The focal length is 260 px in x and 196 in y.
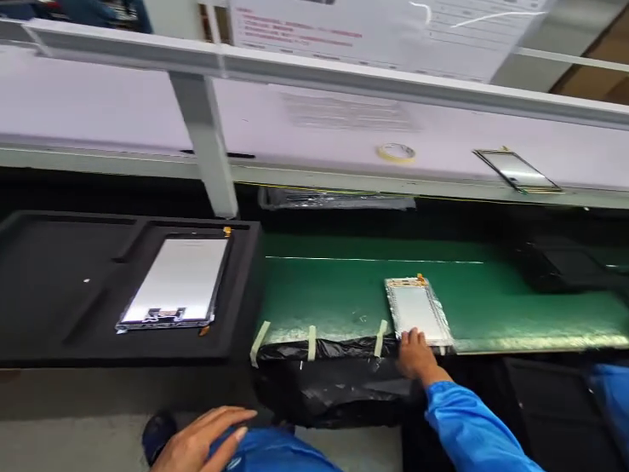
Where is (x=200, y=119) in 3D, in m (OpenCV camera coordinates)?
(-0.157, -0.212, 0.348)

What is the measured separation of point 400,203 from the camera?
99.4 cm

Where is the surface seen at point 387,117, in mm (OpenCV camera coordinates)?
(215, -461, 705)

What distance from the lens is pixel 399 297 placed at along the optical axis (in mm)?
808

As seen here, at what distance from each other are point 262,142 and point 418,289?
71.7cm

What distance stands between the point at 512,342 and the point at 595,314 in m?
0.384

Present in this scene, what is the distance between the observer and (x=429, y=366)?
580 mm

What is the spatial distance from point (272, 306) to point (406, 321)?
0.372m

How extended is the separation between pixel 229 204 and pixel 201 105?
0.848 ft

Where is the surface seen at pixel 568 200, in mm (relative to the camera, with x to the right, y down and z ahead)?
(594, -108, 562)

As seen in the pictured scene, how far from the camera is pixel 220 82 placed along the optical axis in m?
0.578

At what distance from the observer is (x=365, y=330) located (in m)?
0.769

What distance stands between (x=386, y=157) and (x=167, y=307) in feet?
4.896

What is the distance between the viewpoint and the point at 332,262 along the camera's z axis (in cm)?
90.1

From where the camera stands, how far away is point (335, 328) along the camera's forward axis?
30.17 inches

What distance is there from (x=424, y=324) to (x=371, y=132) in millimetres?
719

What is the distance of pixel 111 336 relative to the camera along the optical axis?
434mm

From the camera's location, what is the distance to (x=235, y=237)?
54.6cm
